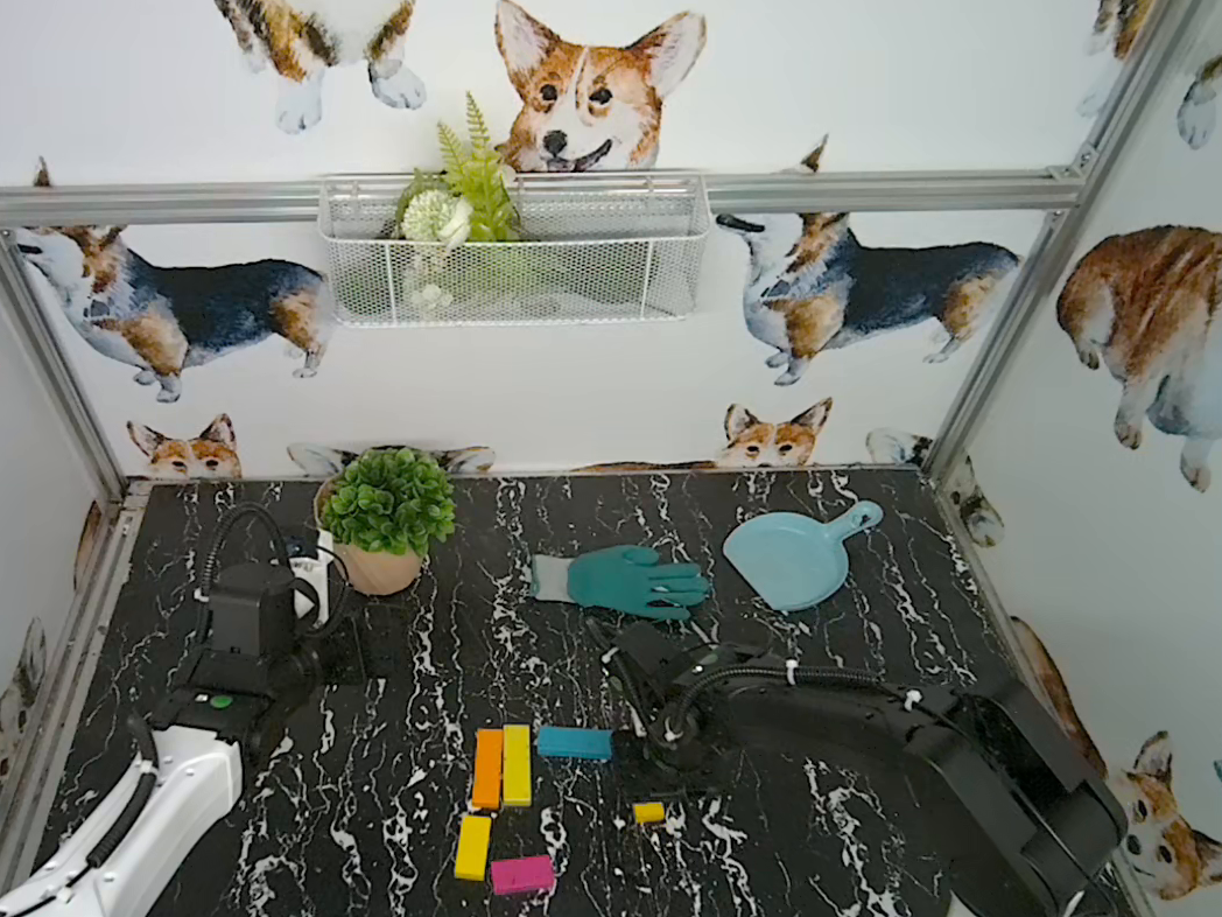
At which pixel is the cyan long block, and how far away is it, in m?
(552, 742), 0.974 m
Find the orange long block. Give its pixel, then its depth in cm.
(487, 750), 96.0 cm
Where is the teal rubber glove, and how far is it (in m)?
(643, 582), 1.102 m
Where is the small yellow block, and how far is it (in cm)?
(475, 834), 90.0 cm
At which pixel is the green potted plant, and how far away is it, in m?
(381, 522), 0.972 m
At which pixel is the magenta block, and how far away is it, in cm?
(520, 874), 87.7 cm
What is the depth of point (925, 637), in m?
1.070
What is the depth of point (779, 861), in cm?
89.0
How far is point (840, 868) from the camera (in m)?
0.884
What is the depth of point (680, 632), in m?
1.072
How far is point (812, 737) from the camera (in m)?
0.600
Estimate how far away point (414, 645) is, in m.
1.060
